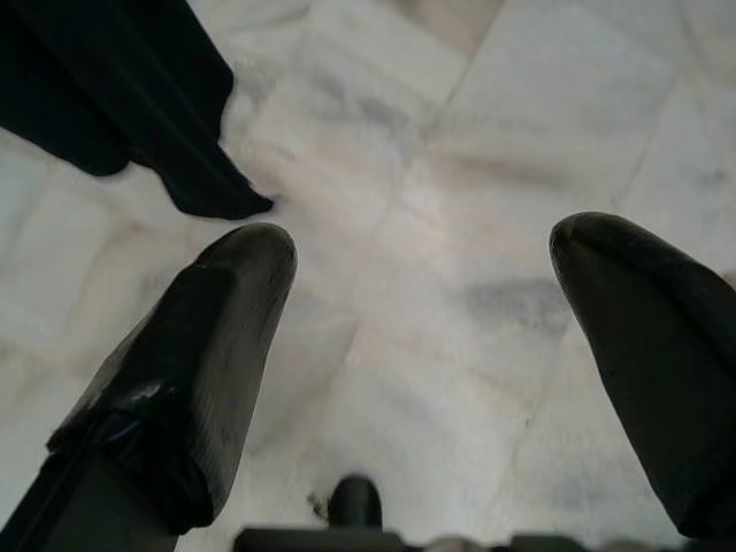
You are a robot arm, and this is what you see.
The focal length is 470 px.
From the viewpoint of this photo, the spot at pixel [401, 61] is 794 millimeters away.
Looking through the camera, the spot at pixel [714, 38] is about 828 millimeters away.
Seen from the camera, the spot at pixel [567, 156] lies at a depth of 756 millimeters.
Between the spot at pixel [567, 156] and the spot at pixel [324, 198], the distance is 404 millimeters.
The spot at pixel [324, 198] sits 723 millimeters from the camera.
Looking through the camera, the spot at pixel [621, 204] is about 731 millimeters away.
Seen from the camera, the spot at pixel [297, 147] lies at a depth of 749 millimeters.
